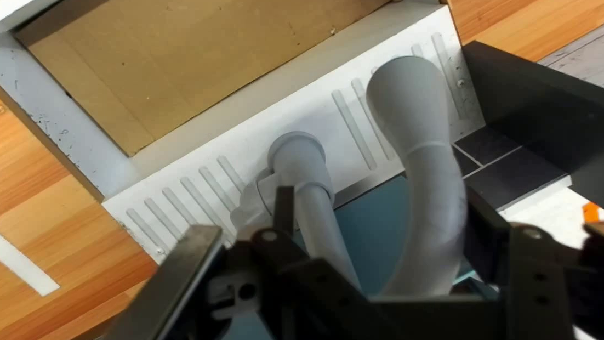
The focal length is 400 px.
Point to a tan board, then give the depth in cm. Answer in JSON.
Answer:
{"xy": [204, 38], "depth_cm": 38.6}

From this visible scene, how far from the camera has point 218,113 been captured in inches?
15.31

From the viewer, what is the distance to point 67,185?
0.331 metres

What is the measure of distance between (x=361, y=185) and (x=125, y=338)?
1.013 feet

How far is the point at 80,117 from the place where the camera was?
1.260 ft

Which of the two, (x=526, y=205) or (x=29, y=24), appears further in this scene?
(x=29, y=24)

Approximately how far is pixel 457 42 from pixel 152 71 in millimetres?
281

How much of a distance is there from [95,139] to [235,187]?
15.0 cm

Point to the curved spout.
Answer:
(434,213)

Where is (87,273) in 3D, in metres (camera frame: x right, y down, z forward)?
(-0.194, 0.093, 0.369)

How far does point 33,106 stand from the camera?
325mm

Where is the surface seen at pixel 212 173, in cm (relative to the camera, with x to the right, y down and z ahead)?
(-7.7, 0.3, 34.7)

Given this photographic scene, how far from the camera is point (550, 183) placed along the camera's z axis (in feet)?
0.899

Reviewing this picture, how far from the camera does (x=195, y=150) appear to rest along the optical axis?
1.102 feet

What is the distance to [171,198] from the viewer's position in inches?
13.83

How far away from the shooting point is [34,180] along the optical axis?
1.067 feet

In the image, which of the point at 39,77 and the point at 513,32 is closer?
the point at 513,32

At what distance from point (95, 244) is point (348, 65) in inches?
10.56

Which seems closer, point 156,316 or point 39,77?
point 156,316
